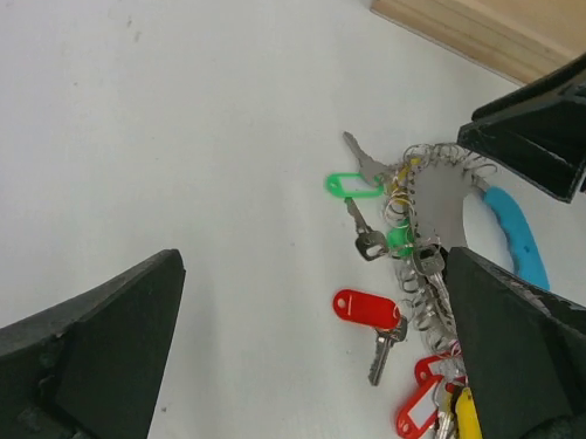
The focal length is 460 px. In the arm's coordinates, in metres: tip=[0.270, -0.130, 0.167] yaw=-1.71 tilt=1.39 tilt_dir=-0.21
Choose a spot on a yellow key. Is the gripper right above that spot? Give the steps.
Yellow key: pixel (470, 434)
Where the gripper would land: (231, 345)
Gap right in the image ≈ 0.151 m
Gap up in the image ≈ -0.050 m
Image right, in the arm's axes = (cos(yaw), sin(yaw)) = (cos(-1.71), sin(-1.71)) = (-0.139, -0.990)
Image up, in the arm's axes = (-sin(yaw), cos(yaw)) = (0.990, -0.139)
Move = gap right × image right + gap up × image up = 0.151 × (-0.139, -0.990) + (-0.050) × (0.990, -0.139) = (-0.070, -0.143) m
New position = tip + move = (0.270, -0.130) + (-0.070, -0.143) = (0.200, -0.273) m
Length of the move = √((-0.070)² + (-0.143)²) = 0.159 m
Lined up (within 0.02 m)? 0.159 ≥ 0.02, so no
